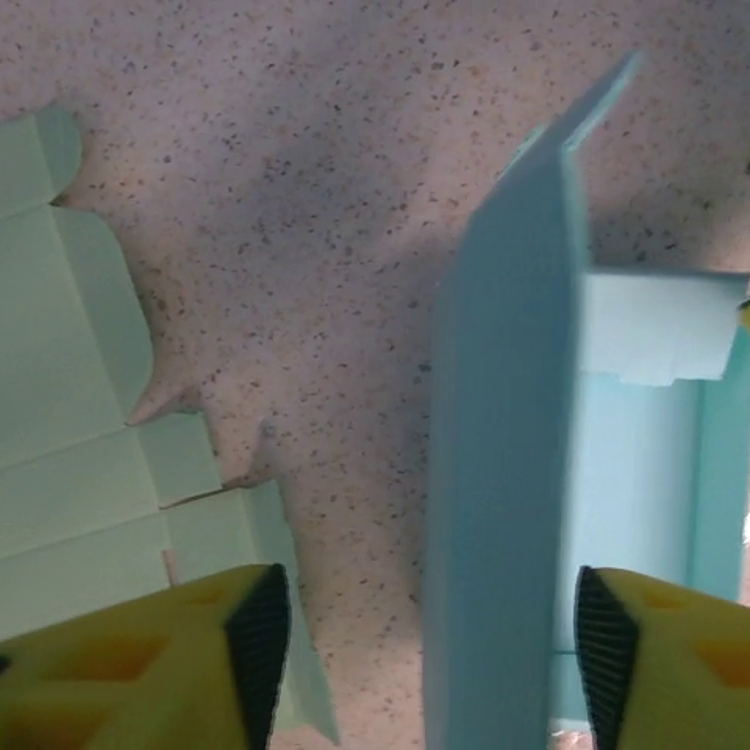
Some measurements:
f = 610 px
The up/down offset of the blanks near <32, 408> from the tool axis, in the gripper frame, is 6.4 cm down.
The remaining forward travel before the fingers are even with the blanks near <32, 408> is 16.3 cm.
